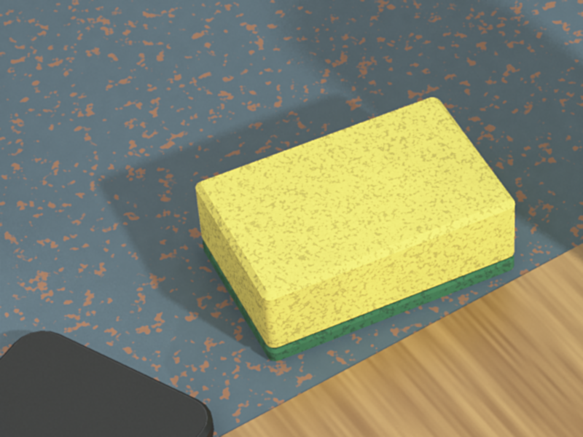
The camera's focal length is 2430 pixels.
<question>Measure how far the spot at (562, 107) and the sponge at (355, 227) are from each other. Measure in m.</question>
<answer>0.120</answer>
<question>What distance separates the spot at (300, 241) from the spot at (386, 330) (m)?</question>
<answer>0.044</answer>
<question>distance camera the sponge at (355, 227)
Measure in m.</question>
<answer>0.799</answer>
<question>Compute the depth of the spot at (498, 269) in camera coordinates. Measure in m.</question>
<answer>0.823</answer>
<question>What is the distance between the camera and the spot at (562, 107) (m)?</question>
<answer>0.880</answer>
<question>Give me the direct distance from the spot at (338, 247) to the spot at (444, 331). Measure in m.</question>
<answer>0.048</answer>
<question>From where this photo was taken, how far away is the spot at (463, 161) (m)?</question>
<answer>0.817</answer>
